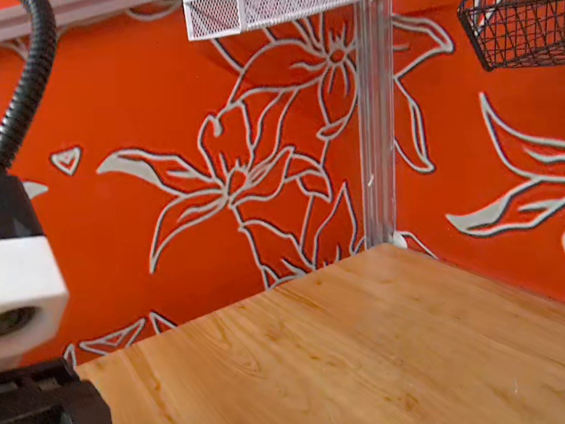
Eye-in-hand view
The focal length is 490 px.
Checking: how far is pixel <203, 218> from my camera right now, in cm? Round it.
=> 75 cm
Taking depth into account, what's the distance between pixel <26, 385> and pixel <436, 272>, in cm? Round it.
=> 68 cm
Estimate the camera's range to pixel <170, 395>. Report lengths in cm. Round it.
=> 56 cm
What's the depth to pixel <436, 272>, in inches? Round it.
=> 31 in
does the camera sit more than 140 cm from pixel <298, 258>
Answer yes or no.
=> no
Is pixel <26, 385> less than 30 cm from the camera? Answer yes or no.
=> yes
